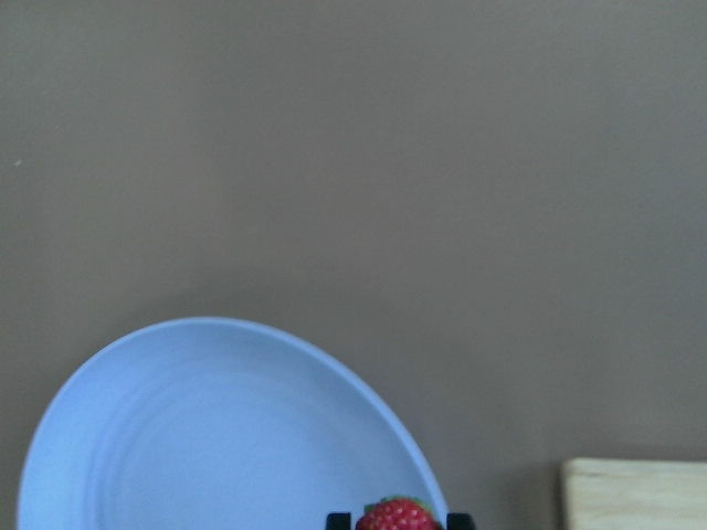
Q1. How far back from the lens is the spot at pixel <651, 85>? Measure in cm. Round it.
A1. ~22 centimetres

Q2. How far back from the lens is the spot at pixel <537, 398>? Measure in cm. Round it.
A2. ~23 centimetres

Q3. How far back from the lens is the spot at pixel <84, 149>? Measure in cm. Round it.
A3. ~30 centimetres

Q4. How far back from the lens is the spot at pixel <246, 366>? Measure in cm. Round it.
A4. ~26 centimetres

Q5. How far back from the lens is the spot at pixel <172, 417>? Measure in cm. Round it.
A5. ~27 centimetres

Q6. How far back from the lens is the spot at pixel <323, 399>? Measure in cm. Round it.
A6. ~25 centimetres

